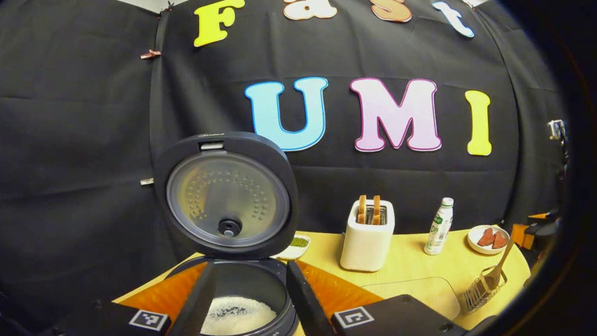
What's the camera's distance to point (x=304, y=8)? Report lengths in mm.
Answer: 692
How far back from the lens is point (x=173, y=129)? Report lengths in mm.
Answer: 871
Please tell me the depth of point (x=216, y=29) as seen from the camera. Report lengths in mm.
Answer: 754
